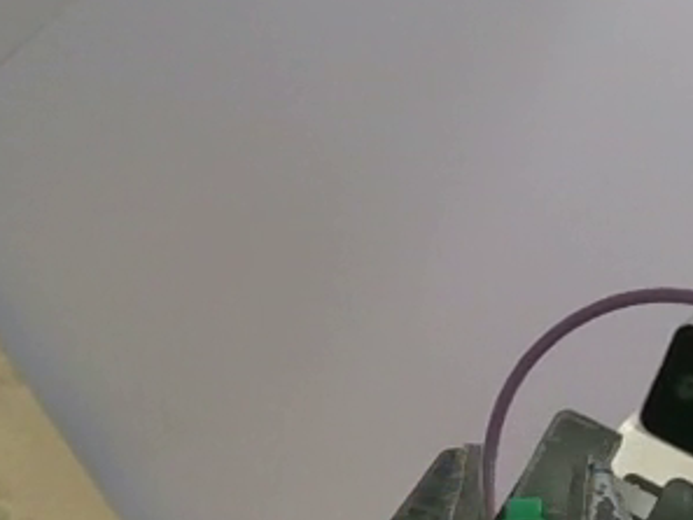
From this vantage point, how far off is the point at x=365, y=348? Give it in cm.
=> Roughly 85.1 cm from the viewpoint.
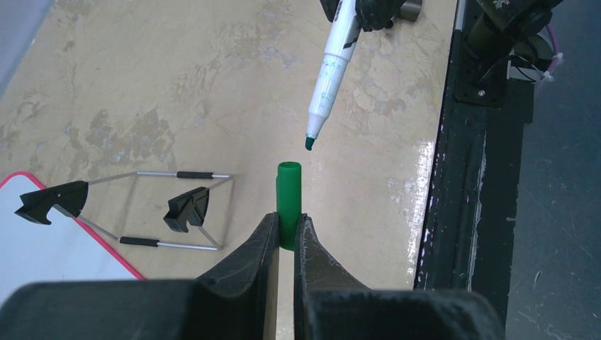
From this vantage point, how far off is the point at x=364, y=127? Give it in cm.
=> Roughly 45.5 cm from the viewpoint.
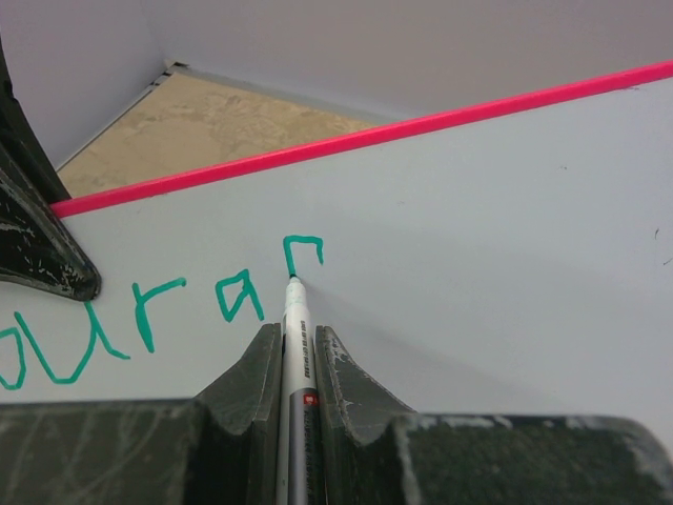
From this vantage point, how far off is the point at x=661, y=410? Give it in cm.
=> Roughly 20.3 cm from the viewpoint.
